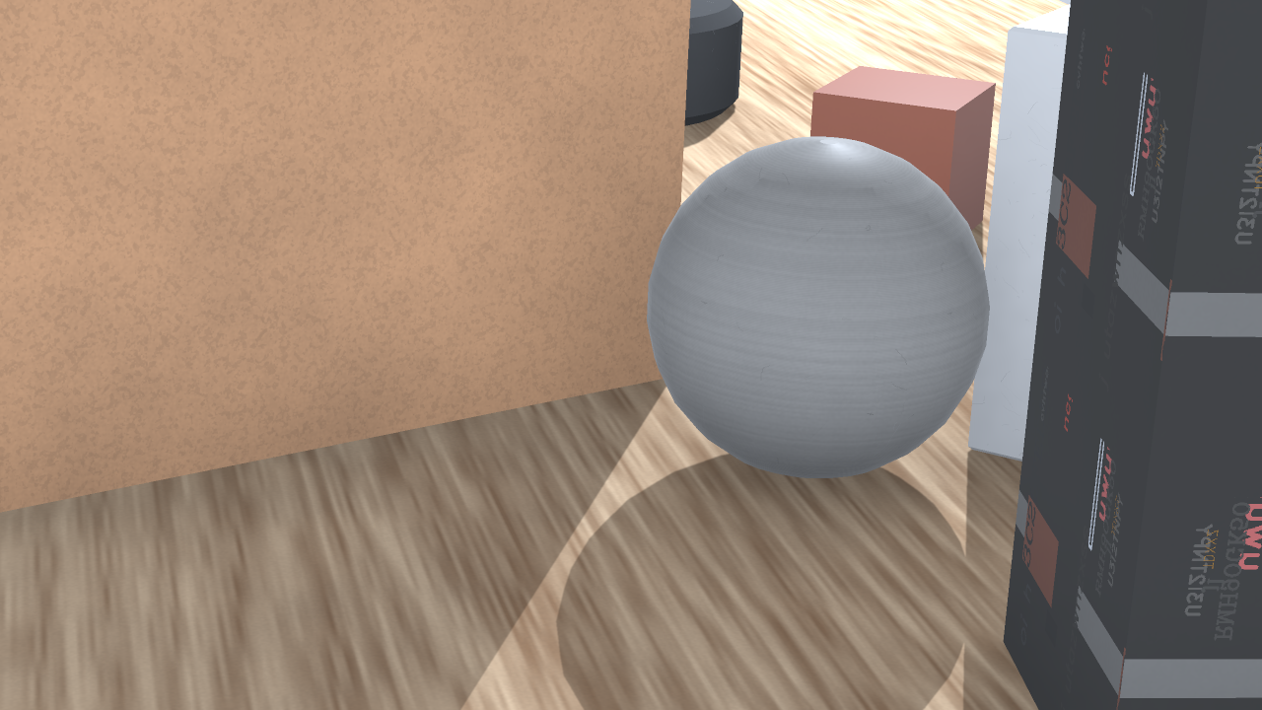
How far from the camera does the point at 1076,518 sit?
33.4 cm

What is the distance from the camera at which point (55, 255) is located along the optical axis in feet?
1.321

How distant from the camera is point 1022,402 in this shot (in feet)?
1.478

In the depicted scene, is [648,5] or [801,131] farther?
[801,131]

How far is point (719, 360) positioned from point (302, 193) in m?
0.087

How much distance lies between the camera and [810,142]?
0.426 metres

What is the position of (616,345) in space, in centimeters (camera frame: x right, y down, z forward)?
(-0.3, -0.2, 48.3)

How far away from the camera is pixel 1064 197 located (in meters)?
0.342

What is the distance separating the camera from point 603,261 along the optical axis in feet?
1.555

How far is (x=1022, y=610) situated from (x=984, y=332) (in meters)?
0.079

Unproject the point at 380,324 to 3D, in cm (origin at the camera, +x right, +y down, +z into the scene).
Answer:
(-5.0, -0.6, 44.7)

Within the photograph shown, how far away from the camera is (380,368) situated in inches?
17.71

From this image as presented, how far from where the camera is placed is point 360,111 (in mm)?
430

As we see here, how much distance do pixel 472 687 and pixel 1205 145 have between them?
144mm

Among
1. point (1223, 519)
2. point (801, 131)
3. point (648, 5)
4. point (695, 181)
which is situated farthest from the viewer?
point (801, 131)

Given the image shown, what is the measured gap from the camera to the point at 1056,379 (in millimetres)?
345

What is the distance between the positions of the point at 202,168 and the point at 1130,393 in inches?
7.35

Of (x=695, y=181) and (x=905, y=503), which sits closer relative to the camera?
(x=905, y=503)

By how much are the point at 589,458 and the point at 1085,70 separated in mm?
152

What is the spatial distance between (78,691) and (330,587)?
5.3 cm

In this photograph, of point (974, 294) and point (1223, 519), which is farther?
point (974, 294)

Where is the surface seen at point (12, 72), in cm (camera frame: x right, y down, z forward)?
(-10.8, -4.9, 38.8)

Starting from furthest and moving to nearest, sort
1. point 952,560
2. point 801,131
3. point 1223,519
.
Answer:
point 801,131 → point 952,560 → point 1223,519
